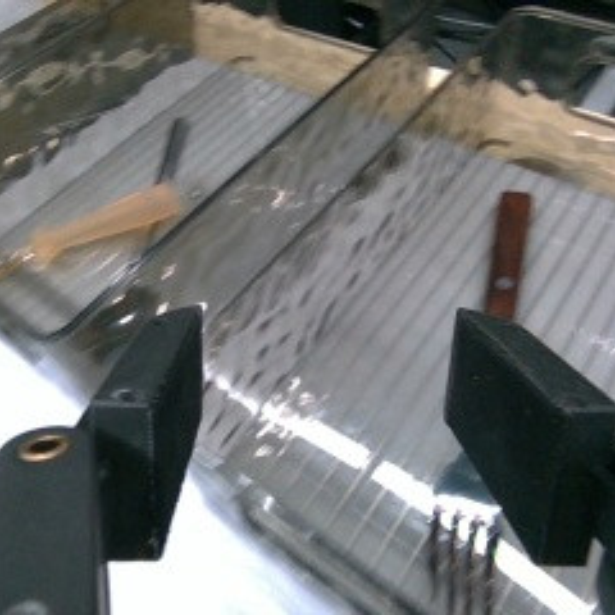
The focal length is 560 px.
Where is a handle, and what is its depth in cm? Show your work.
Position in the image: (144, 208)
Edge pixels: (32, 251), (178, 195)
Apparent size = √((178 - 32)² + (251 - 195)²) = 156 px
Actual size ≈ 8.0 cm
Distance from the camera = focal length × actual size / apparent size = 560 × 8.0 / 156 = 28.7 cm
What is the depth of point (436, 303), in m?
0.256
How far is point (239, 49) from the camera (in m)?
0.381
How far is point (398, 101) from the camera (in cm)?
29.5
